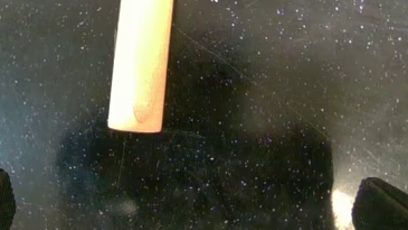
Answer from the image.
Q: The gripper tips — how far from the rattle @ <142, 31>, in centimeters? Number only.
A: 4.2
